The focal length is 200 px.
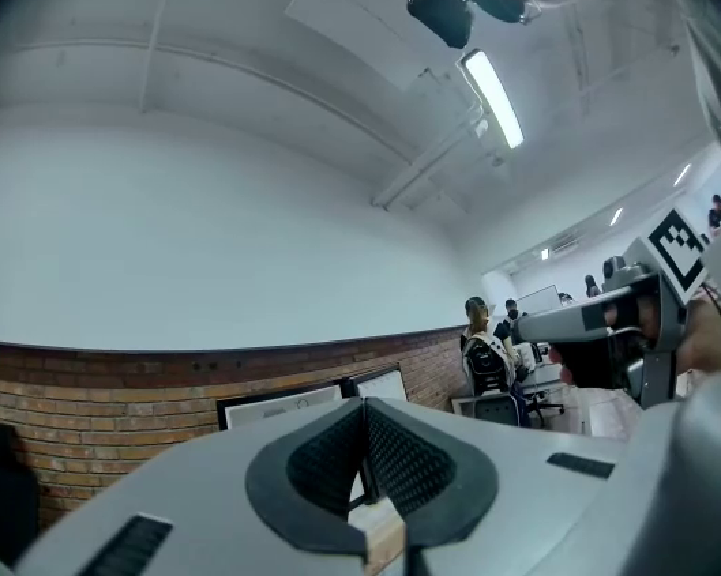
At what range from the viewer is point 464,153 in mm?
2003

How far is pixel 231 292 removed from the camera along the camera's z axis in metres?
0.848

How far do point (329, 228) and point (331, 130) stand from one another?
3.003 ft

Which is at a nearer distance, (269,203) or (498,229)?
(269,203)

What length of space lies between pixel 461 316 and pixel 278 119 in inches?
105.33

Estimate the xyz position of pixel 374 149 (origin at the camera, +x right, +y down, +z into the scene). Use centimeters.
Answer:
(12.7, -133.2, 178.1)

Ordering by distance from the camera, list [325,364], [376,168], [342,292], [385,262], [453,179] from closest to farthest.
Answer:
[325,364], [342,292], [385,262], [376,168], [453,179]

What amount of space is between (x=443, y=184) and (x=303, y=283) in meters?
2.284

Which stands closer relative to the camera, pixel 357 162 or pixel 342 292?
pixel 342 292

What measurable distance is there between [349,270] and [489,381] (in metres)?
1.296

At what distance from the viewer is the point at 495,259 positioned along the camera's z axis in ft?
9.144

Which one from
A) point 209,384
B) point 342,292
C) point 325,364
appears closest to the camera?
point 209,384

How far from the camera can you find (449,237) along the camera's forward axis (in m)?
3.192

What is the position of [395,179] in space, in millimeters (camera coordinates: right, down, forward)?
(343, -1071, 1892)

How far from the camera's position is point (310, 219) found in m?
1.353

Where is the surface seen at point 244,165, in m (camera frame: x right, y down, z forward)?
(-0.763, -0.824, 1.168)

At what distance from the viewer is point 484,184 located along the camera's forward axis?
101.44 inches

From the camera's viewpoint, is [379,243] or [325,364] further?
[379,243]

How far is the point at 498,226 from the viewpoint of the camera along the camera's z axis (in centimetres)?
271.6

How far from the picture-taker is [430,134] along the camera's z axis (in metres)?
1.814

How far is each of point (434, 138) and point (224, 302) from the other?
93.80 inches

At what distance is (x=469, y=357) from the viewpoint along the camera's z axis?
1337 mm

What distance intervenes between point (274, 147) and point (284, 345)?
152.6cm
